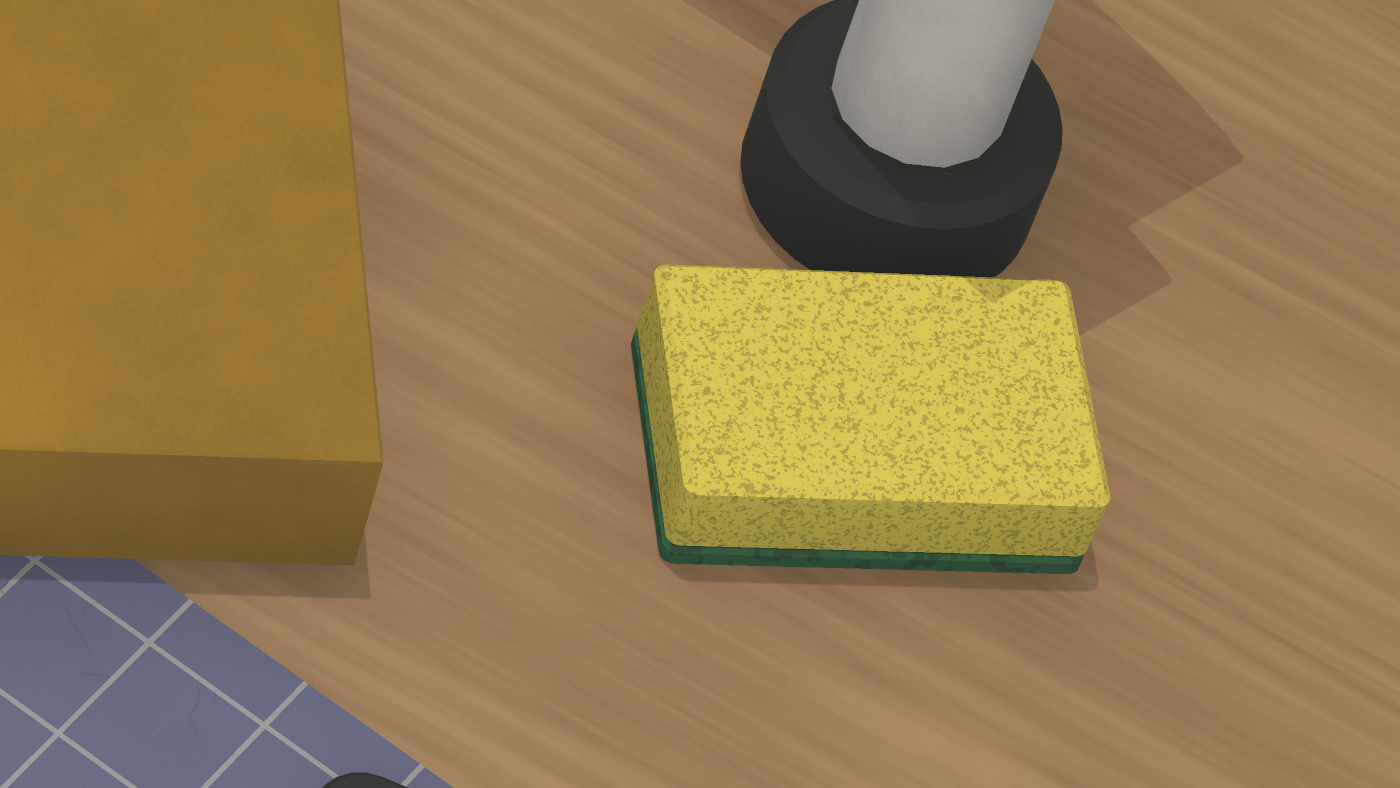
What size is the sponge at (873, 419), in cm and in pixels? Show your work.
Real size ≈ 10.1 cm
Endpoints: (640, 413), (1096, 425)
Size in the image = √((1096 − 640)² + (425 − 413)²) = 456 px
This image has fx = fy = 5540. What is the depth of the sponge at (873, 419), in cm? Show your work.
Distance = focal length × real size ÷ size in the image = 5540 × 10.1 ÷ 456 = 122.7 cm
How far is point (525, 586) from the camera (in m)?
1.205
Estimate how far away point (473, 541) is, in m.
1.210
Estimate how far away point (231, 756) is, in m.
1.159
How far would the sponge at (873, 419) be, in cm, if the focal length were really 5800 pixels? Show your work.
Distance = focal length × real size ÷ size in the image = 5800 × 10.1 ÷ 456 = 128.5 cm
